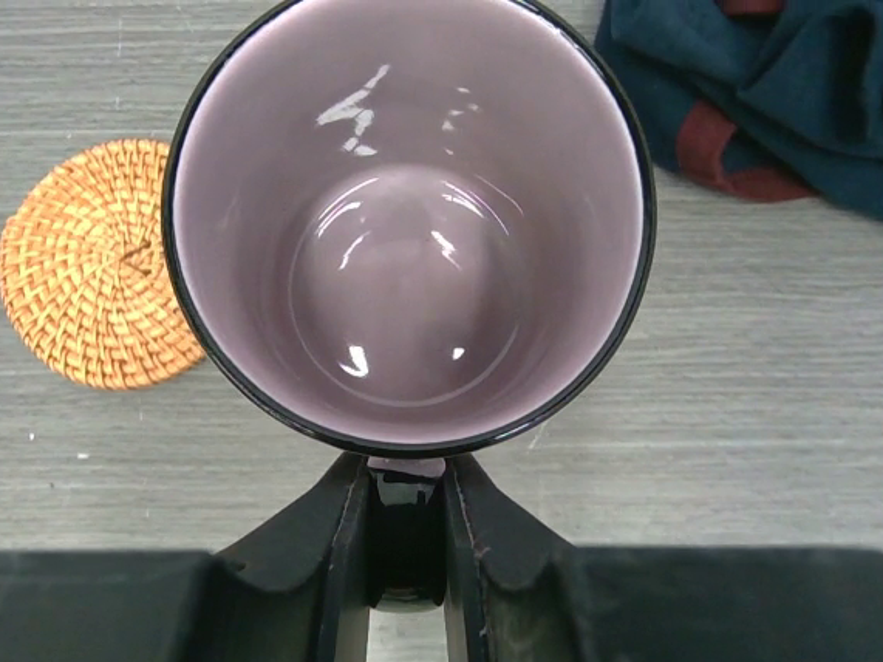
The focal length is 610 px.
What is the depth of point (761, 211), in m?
0.241
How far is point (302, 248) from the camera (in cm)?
14.7
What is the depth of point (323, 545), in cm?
8.1
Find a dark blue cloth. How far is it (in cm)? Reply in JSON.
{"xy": [817, 78], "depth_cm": 18.6}
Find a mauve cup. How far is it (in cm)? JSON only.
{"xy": [409, 200], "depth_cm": 14.8}
